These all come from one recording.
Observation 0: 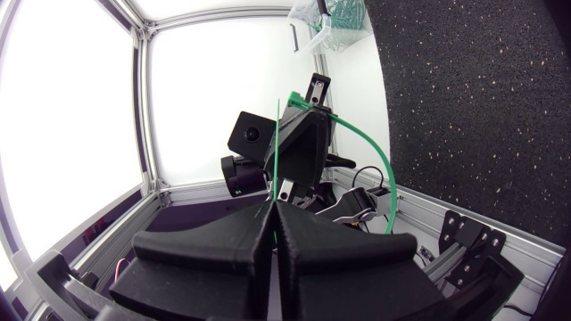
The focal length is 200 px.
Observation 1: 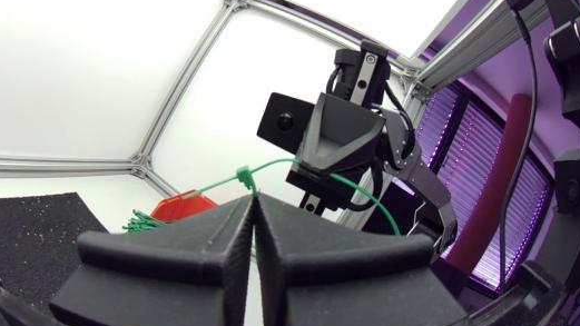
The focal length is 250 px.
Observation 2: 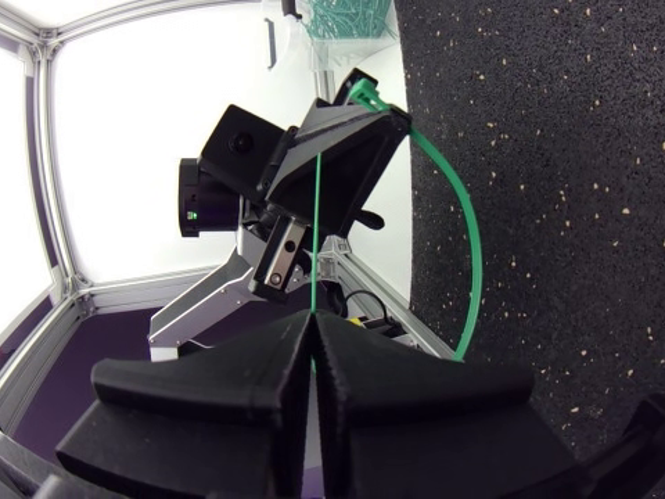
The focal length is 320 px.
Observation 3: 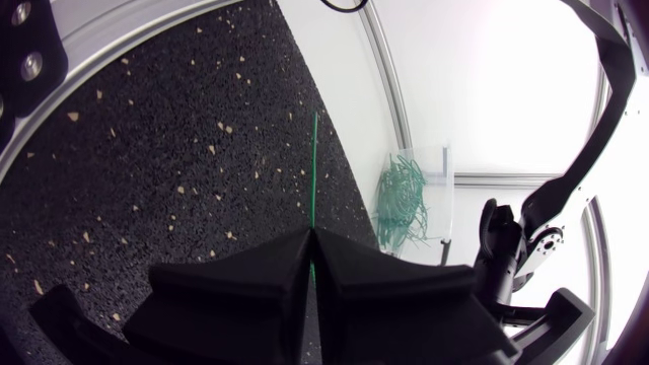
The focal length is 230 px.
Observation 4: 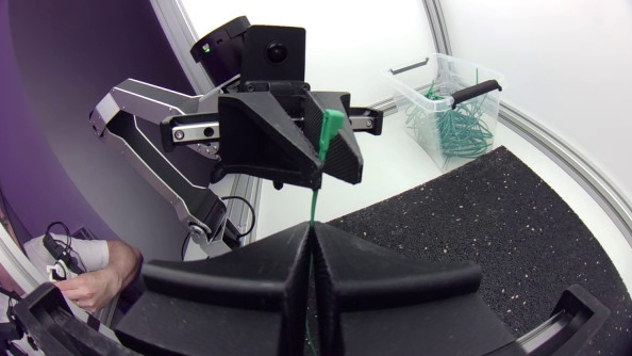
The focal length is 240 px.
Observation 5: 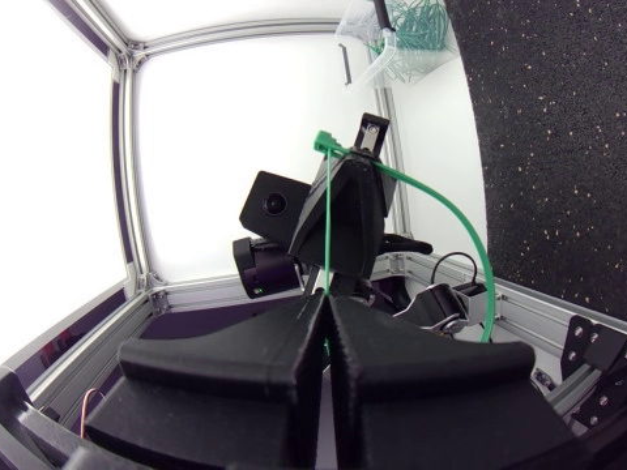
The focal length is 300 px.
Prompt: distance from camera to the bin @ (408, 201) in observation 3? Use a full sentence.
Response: Relative to the camera, the bin @ (408, 201) in observation 3 sits at a depth of 45 cm.

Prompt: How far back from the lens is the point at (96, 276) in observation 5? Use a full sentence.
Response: The camera is separated from the point at (96, 276) in observation 5 by 55 cm.

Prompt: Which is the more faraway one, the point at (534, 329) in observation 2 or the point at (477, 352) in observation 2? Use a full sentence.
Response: Between the point at (534, 329) in observation 2 and the point at (477, 352) in observation 2, the object deeper in the scene is the point at (477, 352) in observation 2.

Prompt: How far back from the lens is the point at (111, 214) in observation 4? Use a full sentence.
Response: The photo places the point at (111, 214) in observation 4 at a depth of 101 cm.

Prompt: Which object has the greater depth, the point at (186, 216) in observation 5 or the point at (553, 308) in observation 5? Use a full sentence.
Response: Of the point at (186, 216) in observation 5 and the point at (553, 308) in observation 5, the one farther from the camera is the point at (186, 216) in observation 5.

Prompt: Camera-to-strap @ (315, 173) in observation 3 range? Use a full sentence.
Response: The photo places the strap @ (315, 173) in observation 3 at a depth of 28 cm.

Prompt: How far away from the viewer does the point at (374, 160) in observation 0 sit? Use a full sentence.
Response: The range from the camera to the point at (374, 160) in observation 0 is 59 cm.

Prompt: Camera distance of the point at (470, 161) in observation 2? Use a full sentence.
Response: The photo places the point at (470, 161) in observation 2 at a depth of 31 cm.

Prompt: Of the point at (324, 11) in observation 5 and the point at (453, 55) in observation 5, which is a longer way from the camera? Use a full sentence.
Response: Between the point at (324, 11) in observation 5 and the point at (453, 55) in observation 5, the object deeper in the scene is the point at (324, 11) in observation 5.

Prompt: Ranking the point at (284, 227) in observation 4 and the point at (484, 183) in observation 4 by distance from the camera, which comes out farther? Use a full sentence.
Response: Checking the point at (284, 227) in observation 4 against the point at (484, 183) in observation 4, the farther from the camera turns out to be the point at (284, 227) in observation 4.

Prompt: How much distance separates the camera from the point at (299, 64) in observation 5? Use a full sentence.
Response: The point at (299, 64) in observation 5 appears at a camera distance of 76 cm.

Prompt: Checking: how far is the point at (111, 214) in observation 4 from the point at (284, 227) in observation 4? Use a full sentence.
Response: As the crow flies, the point at (111, 214) in observation 4 to the point at (284, 227) in observation 4 is 122 cm.

